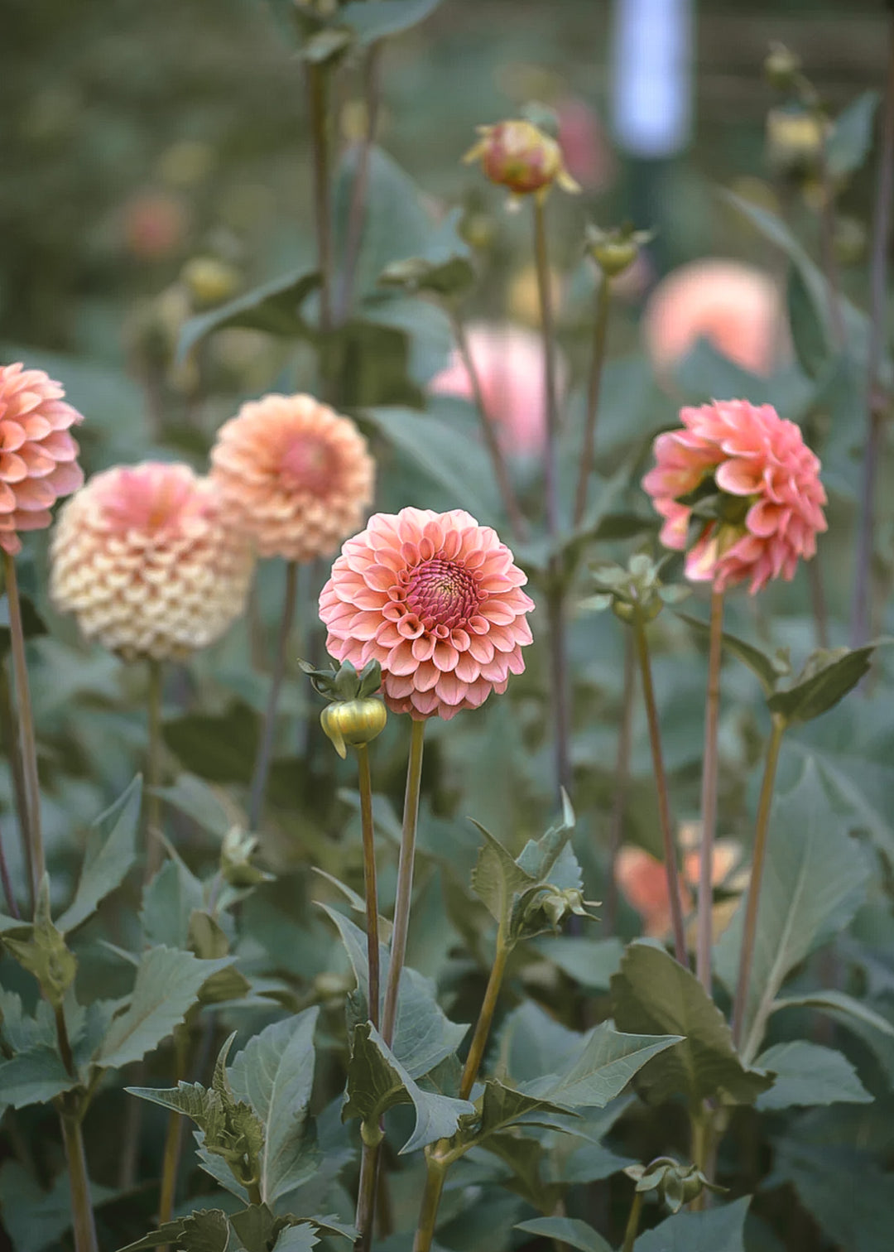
Grasp planning: width of the layered petal rosette at 430,609? Measure in centimetres.
8.8 centimeters.
What distance is the dahlia stem at 554,501 from the camera at? Measure in centimetres.
117.5 centimeters.
Next: the green leaf at 795,897 or the thin flower stalk at 876,362, which is closer to the camera?
The green leaf.
Which lies at a shorter distance from the camera: the green stem at 710,797 or the layered petal rosette at 430,609?
The layered petal rosette.
